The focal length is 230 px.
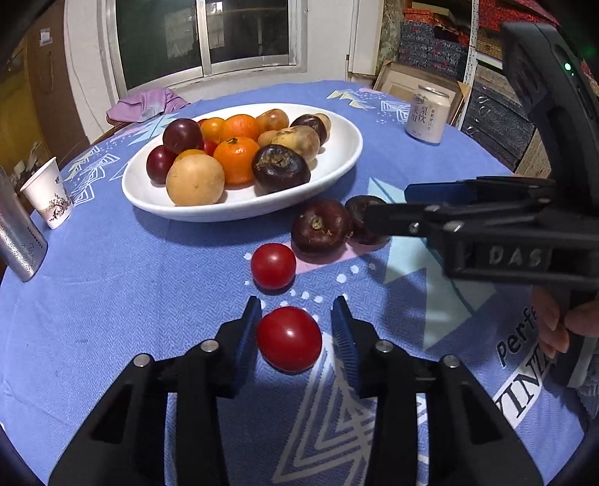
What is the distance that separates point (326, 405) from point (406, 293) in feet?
0.287

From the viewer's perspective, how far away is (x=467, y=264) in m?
0.065

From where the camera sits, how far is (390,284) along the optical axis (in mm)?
144

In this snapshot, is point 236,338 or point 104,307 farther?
point 104,307

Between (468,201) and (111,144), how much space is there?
58.6 cm

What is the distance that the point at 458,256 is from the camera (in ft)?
0.213

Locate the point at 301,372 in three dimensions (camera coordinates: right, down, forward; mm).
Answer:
(3, 62, 100)

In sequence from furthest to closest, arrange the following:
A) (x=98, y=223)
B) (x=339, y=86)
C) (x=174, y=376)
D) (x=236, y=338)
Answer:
(x=339, y=86) → (x=98, y=223) → (x=236, y=338) → (x=174, y=376)

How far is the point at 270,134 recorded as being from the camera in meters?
0.218

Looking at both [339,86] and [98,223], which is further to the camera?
[339,86]

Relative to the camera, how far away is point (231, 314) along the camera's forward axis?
0.130 m

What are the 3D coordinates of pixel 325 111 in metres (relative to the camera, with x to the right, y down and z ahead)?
(0.039, -0.177, 0.264)

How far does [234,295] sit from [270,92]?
0.499 meters

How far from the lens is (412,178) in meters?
0.227

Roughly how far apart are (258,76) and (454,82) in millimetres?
1082

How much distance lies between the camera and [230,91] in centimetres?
106.3

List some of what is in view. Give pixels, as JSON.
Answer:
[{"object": "white plate", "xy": [337, 164]}, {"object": "printed bag", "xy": [531, 359]}]

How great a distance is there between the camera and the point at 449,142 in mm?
310
